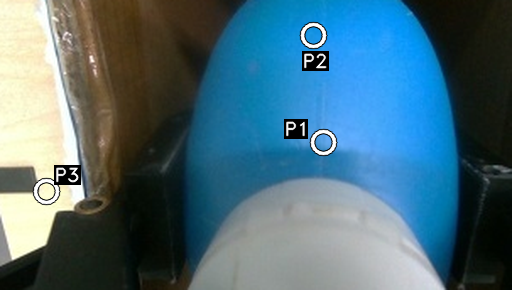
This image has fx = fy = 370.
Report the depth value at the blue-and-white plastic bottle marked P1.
Approx. 7.1 cm.

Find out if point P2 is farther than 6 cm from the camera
Yes.

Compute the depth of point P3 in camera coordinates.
Approx. 29.1 cm.

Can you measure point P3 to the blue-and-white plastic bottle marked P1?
Approx. 28.4 cm.

